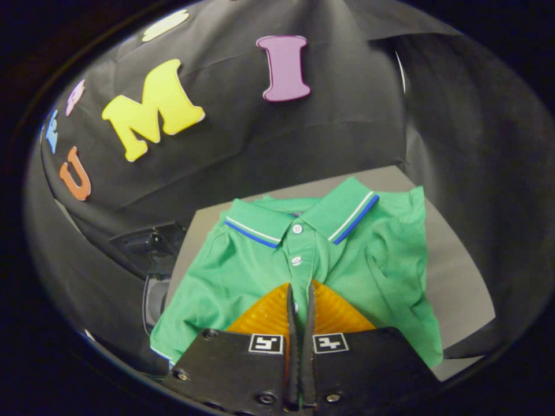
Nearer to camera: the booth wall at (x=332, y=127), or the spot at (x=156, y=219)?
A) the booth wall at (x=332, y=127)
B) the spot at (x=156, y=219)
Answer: A
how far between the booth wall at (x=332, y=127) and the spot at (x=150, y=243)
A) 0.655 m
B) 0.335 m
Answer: A
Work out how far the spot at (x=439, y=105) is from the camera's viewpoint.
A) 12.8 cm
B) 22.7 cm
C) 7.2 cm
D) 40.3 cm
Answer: B
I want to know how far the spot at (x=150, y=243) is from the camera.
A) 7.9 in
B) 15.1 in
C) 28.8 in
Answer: B
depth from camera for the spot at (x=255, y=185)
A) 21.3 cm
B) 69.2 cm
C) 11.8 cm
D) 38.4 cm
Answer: B
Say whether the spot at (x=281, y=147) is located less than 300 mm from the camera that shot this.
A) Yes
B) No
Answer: B
